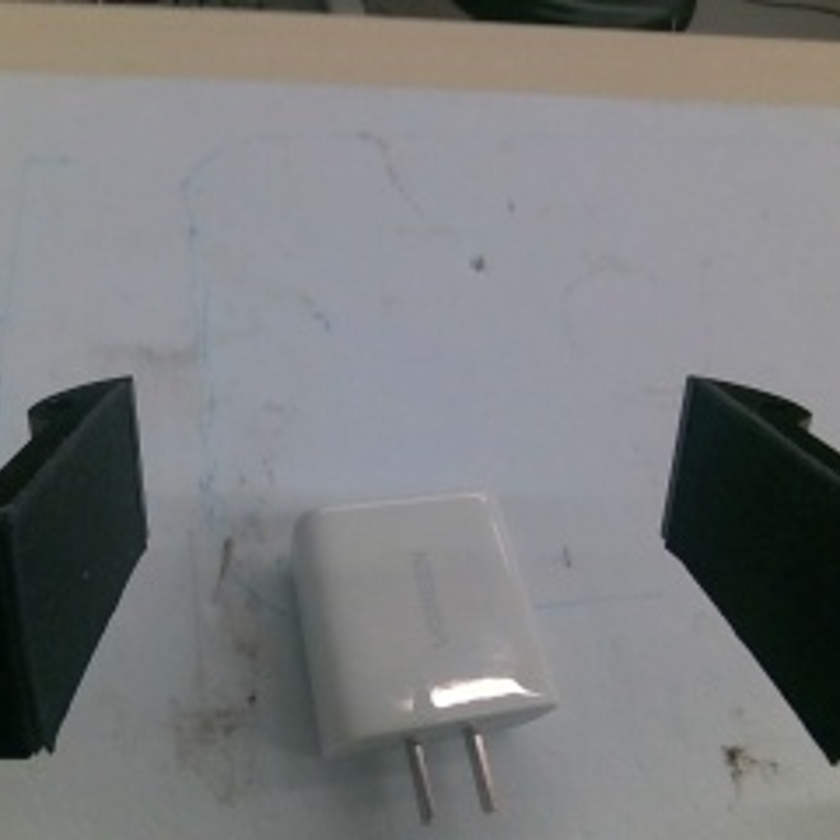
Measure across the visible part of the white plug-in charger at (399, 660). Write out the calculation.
Physical size ≈ 4.8 cm
Opposite edges: (308, 676), (539, 637)
Size in pixels = sqrt((539 - 308)^2 + (676 - 637)^2) = 234 px
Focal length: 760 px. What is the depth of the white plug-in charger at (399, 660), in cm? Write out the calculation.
Distance = focal length * physical size / size in pixels = 760 * 4.8 / 234 = 15.6 cm
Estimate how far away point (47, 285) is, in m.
0.222
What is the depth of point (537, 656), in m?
0.154
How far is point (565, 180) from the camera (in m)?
0.279
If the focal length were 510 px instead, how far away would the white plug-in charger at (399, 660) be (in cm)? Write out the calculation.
Distance = focal length * physical size / size in pixels = 510 * 4.8 / 234 = 10.5 cm
